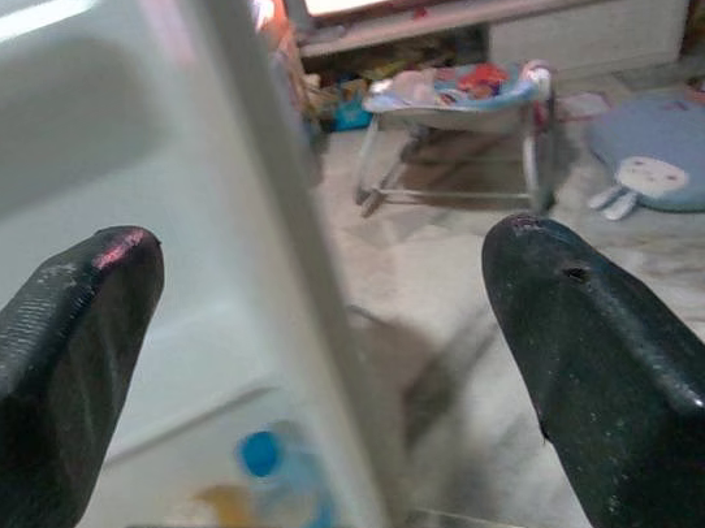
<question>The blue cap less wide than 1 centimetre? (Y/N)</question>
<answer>N</answer>
